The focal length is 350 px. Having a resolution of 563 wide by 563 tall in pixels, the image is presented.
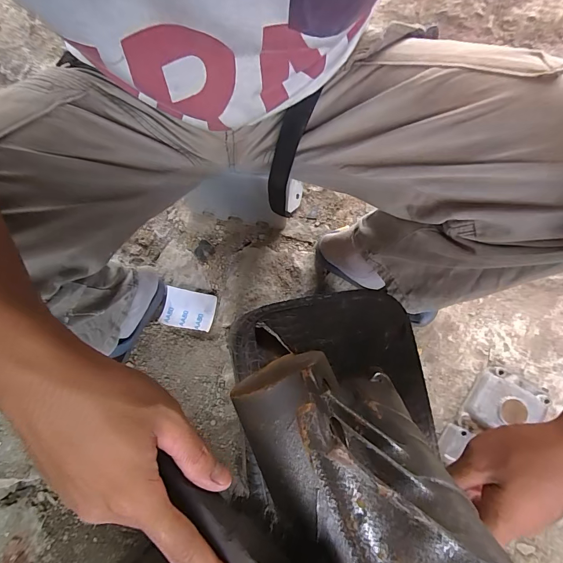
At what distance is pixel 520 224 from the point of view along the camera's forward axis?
0.283 meters

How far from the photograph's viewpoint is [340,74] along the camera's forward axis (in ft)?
1.182

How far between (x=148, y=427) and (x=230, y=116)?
0.284m

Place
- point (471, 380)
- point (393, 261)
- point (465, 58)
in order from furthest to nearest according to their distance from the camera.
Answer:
1. point (471, 380)
2. point (393, 261)
3. point (465, 58)

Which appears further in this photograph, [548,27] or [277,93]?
[548,27]

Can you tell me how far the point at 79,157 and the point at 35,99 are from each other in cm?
5.4

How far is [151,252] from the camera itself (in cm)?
69.2

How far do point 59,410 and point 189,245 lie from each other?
551 millimetres

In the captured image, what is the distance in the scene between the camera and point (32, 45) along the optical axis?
2.278 feet

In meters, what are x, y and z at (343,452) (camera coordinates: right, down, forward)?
(0.023, 0.063, 0.124)

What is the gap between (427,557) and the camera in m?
0.113

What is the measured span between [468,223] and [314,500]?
26.3cm

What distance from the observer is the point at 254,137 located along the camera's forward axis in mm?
404

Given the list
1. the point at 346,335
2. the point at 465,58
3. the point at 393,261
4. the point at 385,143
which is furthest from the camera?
the point at 393,261

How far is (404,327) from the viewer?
0.385 m

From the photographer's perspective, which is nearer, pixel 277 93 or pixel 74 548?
pixel 277 93

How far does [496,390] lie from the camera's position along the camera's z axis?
0.632 m

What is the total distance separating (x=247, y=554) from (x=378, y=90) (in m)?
0.379

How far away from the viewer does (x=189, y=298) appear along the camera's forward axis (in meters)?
0.670

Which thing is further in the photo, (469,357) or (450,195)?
(469,357)

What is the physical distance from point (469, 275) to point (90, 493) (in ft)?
1.388

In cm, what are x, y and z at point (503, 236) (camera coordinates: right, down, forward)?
(18.3, -3.6, 29.6)

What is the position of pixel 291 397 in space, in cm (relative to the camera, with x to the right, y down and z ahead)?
(0.7, 8.4, 24.6)
